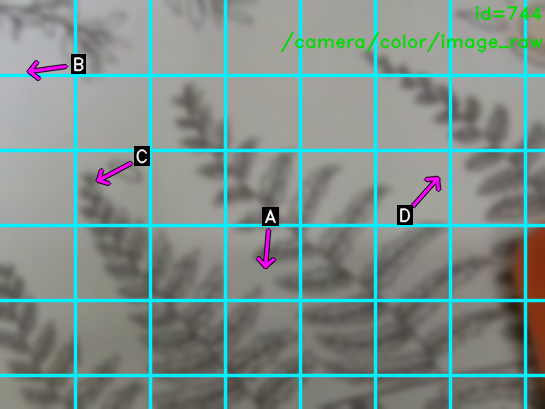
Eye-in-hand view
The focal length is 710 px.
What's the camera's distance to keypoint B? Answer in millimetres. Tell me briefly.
Somewhere near 111 mm.
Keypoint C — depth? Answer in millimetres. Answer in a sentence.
It's roughly 106 mm from the lens.
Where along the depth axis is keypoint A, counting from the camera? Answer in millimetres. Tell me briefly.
102 mm, roughly.
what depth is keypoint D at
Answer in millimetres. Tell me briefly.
Maybe 106 mm.
